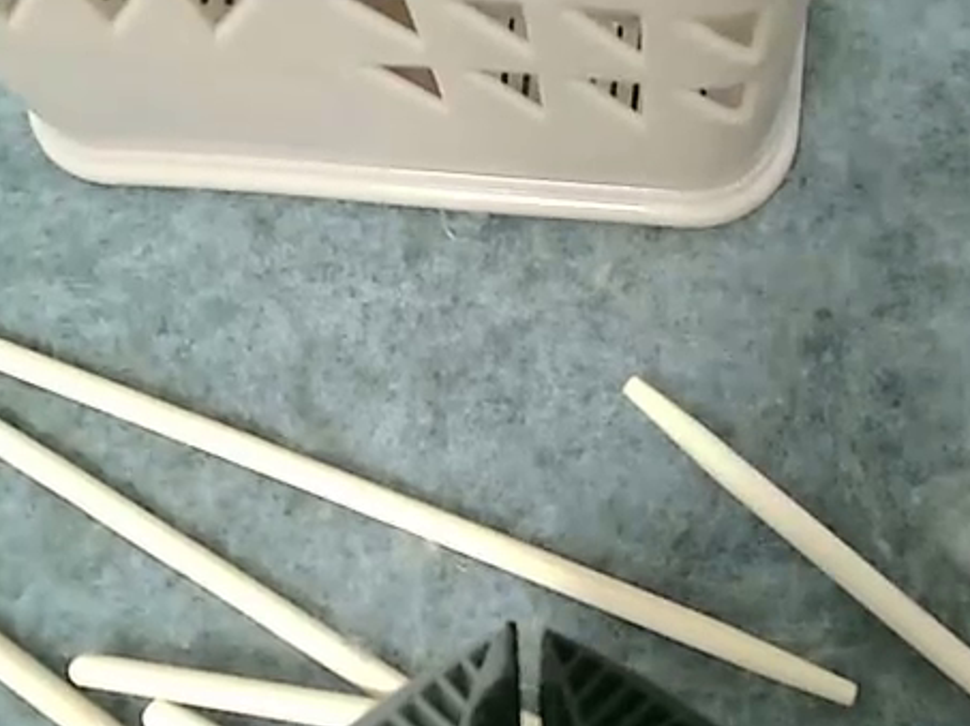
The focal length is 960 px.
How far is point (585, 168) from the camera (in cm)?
17.2
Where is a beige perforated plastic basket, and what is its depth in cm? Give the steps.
Pixel: (418, 118)
Opposite edges: (28, 108), (799, 108)
Span in the image = 799 - 28 = 771 px
Real span ≈ 13.4 cm
Distance = focal length × real span / span in the image = 960 × 13.4 / 771 = 16.7 cm
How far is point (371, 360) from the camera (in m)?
0.18
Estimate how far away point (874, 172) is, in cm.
17.8
